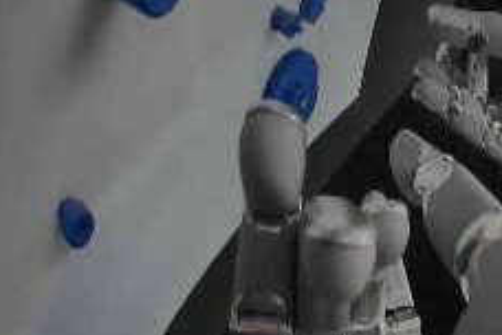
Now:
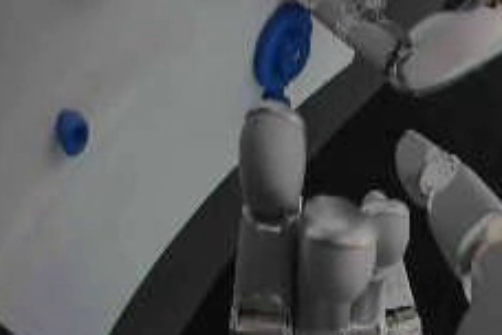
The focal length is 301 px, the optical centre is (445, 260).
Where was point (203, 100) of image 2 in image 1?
[213, 158]
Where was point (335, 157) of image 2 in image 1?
[346, 182]
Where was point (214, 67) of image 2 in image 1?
[222, 124]
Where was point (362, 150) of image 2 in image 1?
[372, 173]
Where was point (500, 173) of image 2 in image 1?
out of view
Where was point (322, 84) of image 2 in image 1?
[332, 120]
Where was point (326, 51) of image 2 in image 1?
[335, 87]
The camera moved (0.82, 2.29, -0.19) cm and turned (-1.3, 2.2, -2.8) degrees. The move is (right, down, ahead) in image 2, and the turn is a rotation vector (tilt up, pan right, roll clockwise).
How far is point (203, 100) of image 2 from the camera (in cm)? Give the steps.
Same point in image 1: (213, 158)
Lens distortion: too large to triangulate
Depth by eye ≈ 15.6 cm
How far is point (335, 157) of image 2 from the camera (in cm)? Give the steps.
Same point in image 1: (346, 182)
Lens distortion: too large to triangulate
Depth by eye ≈ 79.7 cm
